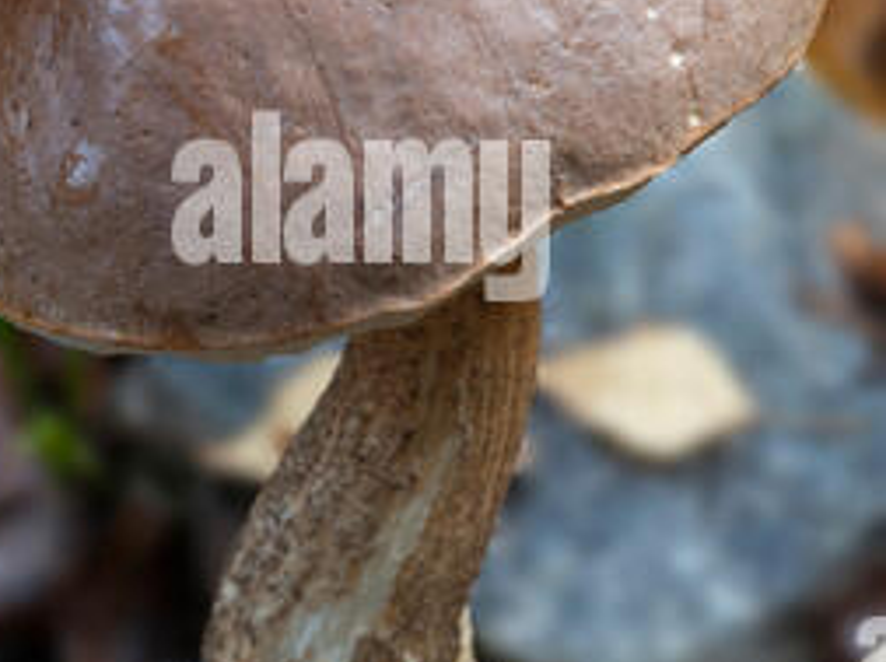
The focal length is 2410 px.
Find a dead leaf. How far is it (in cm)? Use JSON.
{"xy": [649, 390], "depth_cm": 32.5}
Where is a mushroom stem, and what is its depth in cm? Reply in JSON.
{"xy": [372, 572], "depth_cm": 25.1}
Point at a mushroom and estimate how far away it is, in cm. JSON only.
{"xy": [365, 15], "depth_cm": 20.8}
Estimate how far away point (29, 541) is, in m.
0.34
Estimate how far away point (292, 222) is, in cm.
20.9
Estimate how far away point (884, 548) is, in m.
0.32
